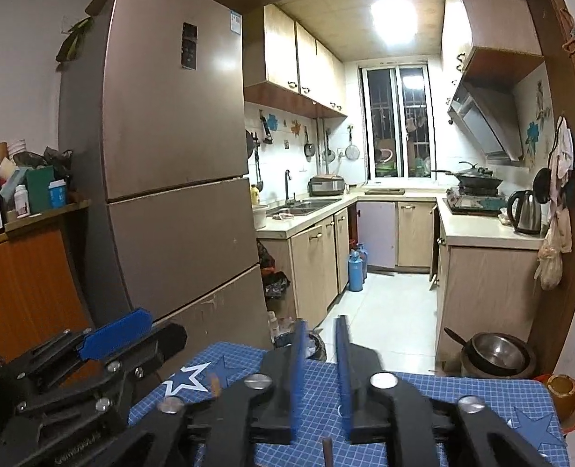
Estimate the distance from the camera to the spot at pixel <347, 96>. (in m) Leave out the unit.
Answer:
2.91
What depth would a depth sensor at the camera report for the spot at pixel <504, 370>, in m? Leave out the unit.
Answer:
0.84
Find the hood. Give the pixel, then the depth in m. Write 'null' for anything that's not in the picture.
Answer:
<489, 128>, 1.49 m
